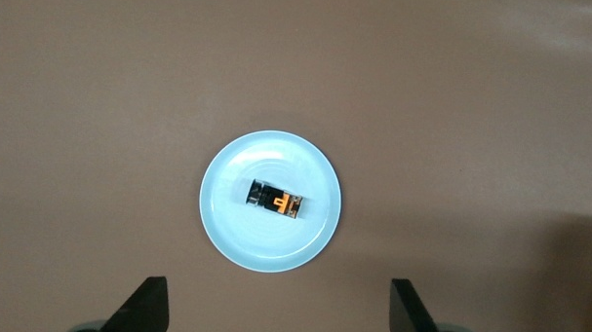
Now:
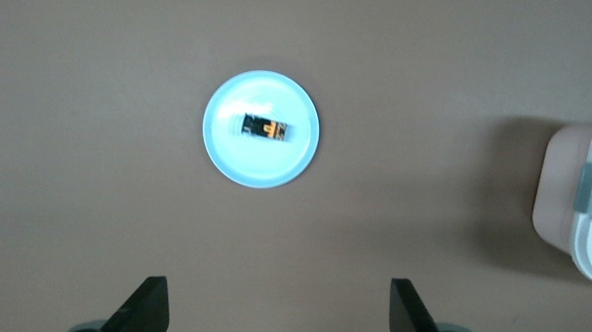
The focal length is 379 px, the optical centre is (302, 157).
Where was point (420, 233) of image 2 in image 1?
out of view
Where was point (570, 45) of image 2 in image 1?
out of view
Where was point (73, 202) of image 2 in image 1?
[32, 264]
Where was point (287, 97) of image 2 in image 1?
[305, 165]
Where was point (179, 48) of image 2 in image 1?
[185, 94]
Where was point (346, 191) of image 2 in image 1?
[367, 285]
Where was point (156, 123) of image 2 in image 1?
[146, 179]
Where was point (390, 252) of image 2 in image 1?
out of view
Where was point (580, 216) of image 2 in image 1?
out of view
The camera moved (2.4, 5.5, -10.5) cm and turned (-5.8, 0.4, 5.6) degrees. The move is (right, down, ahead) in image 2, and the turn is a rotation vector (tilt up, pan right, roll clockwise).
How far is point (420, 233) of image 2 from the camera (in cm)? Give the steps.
Same point in image 1: out of view, so can't triangulate
Depth: about 62.7 cm
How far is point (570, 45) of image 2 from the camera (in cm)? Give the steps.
Same point in image 1: out of view, so can't triangulate
Depth: about 60.7 cm
